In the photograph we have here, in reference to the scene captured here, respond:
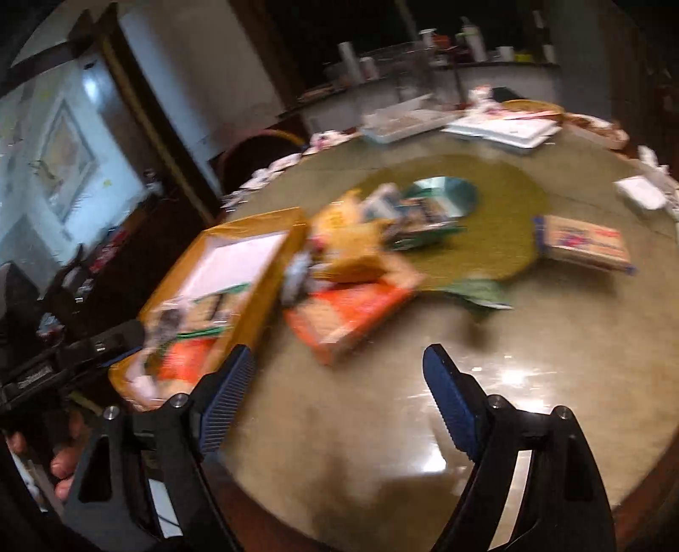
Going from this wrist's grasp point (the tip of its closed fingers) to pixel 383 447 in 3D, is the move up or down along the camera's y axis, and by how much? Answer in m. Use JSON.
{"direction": "down", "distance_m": 0.100}

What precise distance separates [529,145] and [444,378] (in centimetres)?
52.1

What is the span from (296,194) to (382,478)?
558mm

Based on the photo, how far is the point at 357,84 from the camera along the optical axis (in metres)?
1.24

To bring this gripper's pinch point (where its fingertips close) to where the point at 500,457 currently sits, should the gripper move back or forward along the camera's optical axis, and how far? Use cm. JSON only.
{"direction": "back", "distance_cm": 8.1}

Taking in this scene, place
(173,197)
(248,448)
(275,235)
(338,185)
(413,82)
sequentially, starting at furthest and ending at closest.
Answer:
(173,197), (413,82), (338,185), (275,235), (248,448)

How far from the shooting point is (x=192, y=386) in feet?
0.69

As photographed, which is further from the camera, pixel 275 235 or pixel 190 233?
pixel 190 233

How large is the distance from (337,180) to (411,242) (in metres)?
0.33

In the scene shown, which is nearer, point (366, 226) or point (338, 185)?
point (366, 226)

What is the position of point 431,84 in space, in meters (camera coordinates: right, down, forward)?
(0.541, -1.113, 1.105)

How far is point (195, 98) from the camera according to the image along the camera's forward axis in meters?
1.26

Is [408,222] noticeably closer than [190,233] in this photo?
Yes

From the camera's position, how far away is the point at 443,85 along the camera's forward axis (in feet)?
3.57

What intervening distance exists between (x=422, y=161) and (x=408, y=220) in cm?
23.7

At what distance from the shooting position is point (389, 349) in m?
0.24

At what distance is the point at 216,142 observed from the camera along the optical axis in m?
1.52

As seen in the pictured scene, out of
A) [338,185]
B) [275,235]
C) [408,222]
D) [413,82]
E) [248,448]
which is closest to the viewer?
[248,448]

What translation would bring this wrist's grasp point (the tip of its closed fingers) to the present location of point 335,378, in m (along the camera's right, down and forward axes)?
(-0.002, 0.059, 0.112)

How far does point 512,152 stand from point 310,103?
4.495 feet

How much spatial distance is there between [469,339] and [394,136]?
0.52 m

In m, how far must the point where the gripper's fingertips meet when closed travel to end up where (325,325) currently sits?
0.09

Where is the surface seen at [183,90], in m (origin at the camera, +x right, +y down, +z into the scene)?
(-1.057, -1.303, 1.199)

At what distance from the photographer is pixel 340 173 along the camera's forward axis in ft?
1.85

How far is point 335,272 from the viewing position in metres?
0.23

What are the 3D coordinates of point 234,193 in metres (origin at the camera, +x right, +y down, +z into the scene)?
(-0.338, -0.285, 0.782)

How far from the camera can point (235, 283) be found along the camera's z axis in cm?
35.4
